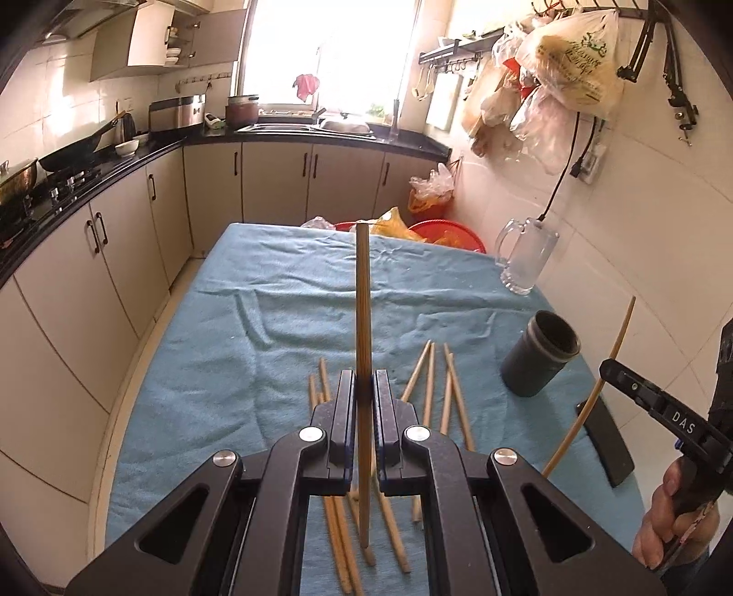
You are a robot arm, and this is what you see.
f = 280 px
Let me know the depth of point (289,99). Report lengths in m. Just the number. 1.505
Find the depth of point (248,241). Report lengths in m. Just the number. 0.498
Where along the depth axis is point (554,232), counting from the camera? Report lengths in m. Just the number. 0.481
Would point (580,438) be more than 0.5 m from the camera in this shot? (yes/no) no
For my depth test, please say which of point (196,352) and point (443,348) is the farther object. point (443,348)
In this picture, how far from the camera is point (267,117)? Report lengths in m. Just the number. 1.485
